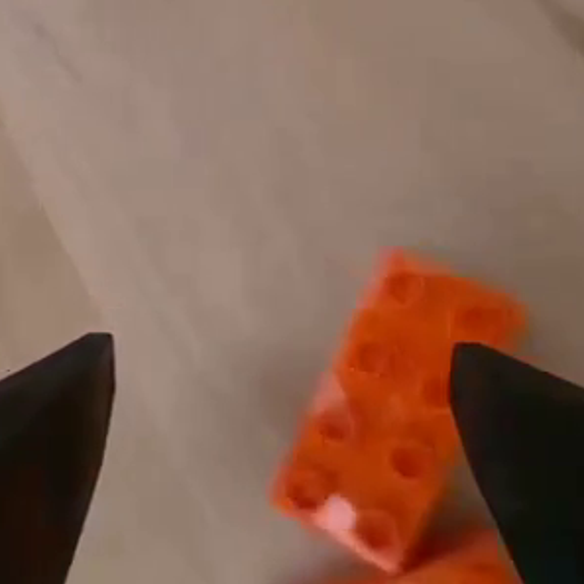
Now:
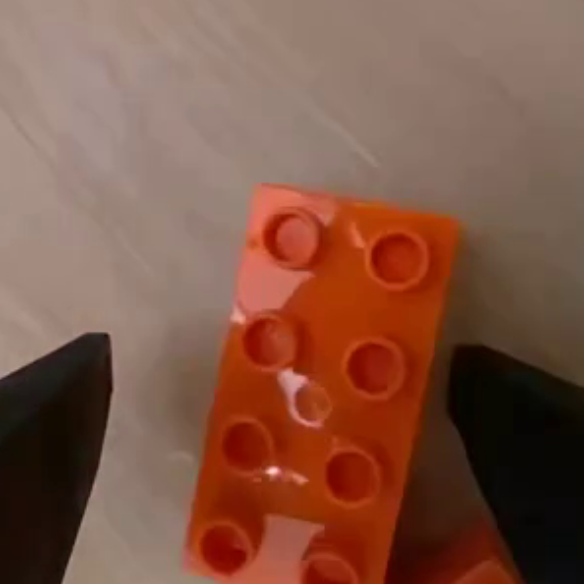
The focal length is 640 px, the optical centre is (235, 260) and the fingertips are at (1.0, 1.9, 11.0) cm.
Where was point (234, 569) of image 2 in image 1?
[311, 509]
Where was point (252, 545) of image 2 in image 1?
[327, 496]
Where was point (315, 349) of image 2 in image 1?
[400, 369]
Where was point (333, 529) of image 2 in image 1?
[387, 495]
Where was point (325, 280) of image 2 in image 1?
[421, 321]
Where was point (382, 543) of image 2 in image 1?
[419, 510]
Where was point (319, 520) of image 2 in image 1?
[379, 486]
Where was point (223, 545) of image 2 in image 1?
[305, 492]
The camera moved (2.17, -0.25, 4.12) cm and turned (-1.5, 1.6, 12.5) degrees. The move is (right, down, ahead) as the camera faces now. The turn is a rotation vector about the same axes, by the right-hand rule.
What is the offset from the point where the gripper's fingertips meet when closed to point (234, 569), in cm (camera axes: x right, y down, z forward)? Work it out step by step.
Same point in image 1: (311, 509)
Lens distortion: small
Corrected for the turn = (311, 509) rotated by (1.5, -1.6, -12.5) degrees = (342, 469)
Disparity in x = 342 - 234 = 108 px
Pixels from centre = 342 - 235 = 107 px
Depth = (focal length · move right - pixels from centre · move ahead) / disparity = (640 · 2.17 - 107 · 4.12) / 108 = (1388.8 - 440.84) / 108 = 947.96 / 108 = 8.8 cm
Right of the camera = (x - centre x) · depth / focal length = (234 - 235) · 8.8 / 640 = 0.0 cm
Down from the camera = (y - centre y) · depth / focal length = (569 - 260) · 8.8 / 640 = 4.2 cm
Offset = (right, down, depth) - fingertips = (0.0, 4.2, 8.8) - (1.0, 1.9, 11.0) = (-1.0, 2.3, -2.2) cm
Between the fingers? maybe
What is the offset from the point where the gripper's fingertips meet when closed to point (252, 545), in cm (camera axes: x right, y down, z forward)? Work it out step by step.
Same point in image 1: (327, 496)
Lens distortion: small
Corrected for the turn = (327, 496) rotated by (1.5, -1.6, -12.5) degrees = (355, 453)
Disparity in x = 355 - 252 = 103 px
Pixels from centre = 355 - 235 = 120 px
Depth = (focal length · move right - pixels from centre · move ahead) / disparity = (640 · 2.17 - 120 · 4.12) / 103 = (1388.8 - 494.4) / 103 = 894.4 / 103 = 8.7 cm
Right of the camera = (x - centre x) · depth / focal length = (252 - 235) · 8.7 / 640 = 0.2 cm
Down from the camera = (y - centre y) · depth / focal length = (545 - 260) · 8.7 / 640 = 3.9 cm
Offset = (right, down, depth) - fingertips = (0.2, 3.9, 8.7) - (1.0, 1.9, 11.0) = (-0.8, 2.0, -2.3) cm
Between the fingers? maybe
